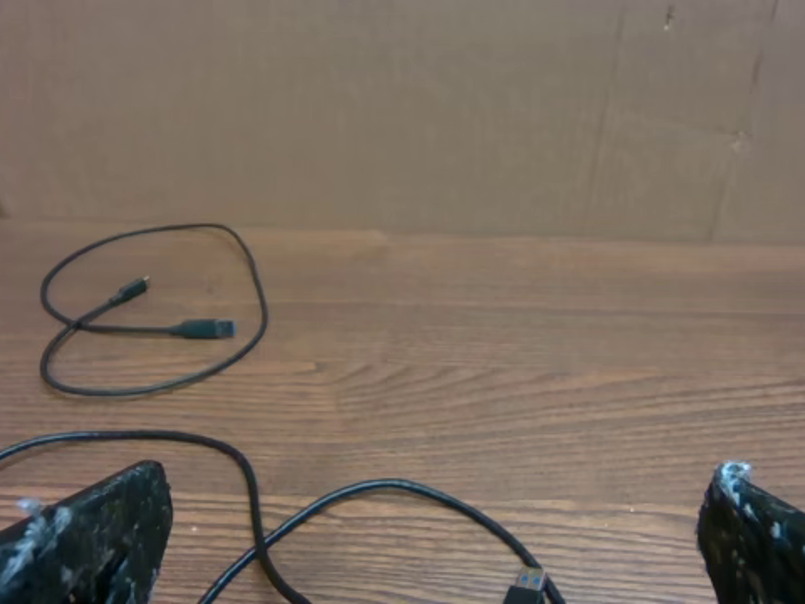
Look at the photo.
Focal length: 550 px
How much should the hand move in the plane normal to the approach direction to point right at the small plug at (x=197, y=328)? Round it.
0.19 m to the left, 0.13 m down
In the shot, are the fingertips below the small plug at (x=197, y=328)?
yes
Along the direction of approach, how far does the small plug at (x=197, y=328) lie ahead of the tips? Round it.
roughly 0.30 m
